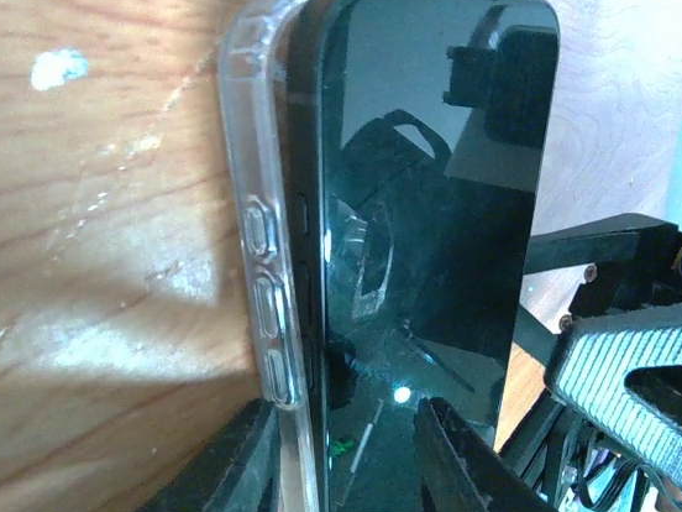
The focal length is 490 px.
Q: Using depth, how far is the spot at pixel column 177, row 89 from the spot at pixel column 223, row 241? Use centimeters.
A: Estimated: 2.5cm.
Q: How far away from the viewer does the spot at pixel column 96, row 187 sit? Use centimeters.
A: It's 6.3cm away.
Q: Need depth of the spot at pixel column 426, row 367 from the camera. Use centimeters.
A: It's 10.1cm away.
